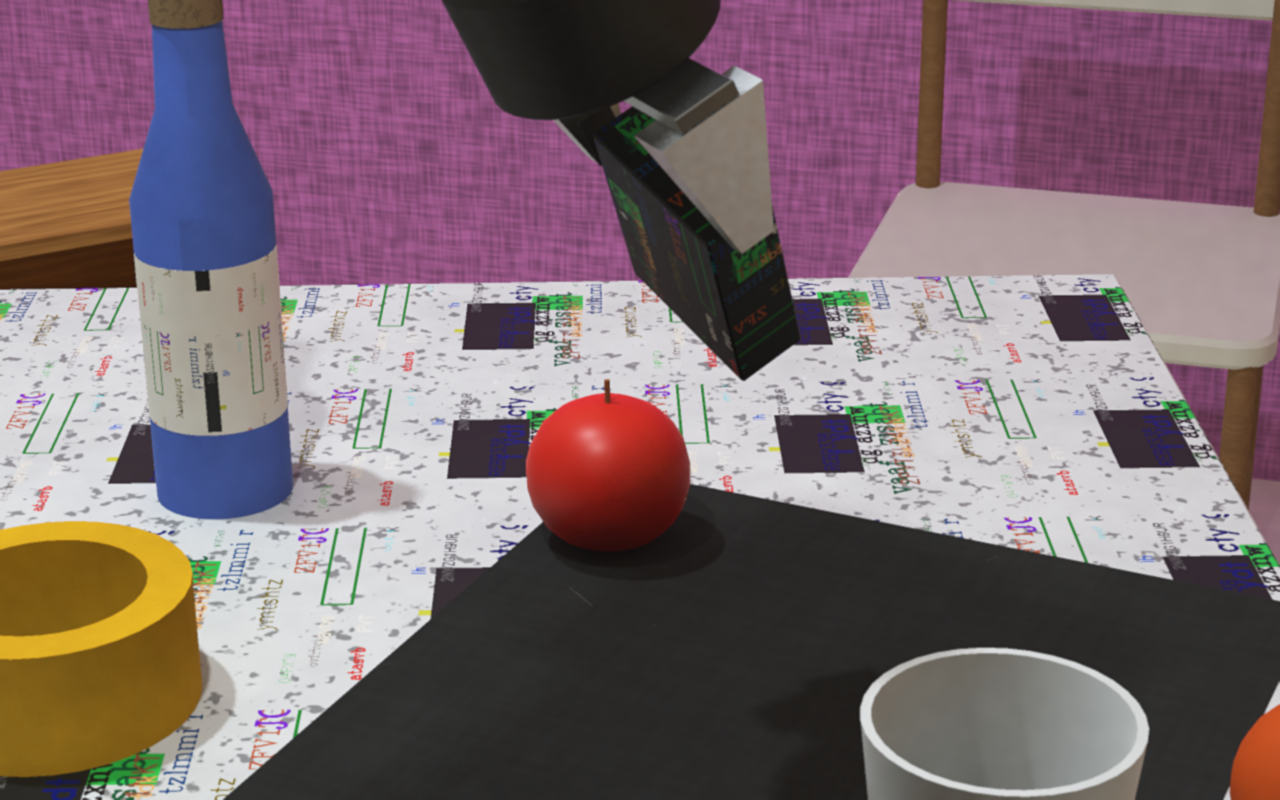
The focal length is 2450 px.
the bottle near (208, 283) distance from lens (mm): 1020
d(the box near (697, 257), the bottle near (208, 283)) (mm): 295
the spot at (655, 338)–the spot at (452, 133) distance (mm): 2082
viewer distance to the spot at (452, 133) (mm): 3290
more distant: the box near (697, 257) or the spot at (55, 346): spot at (55, 346)
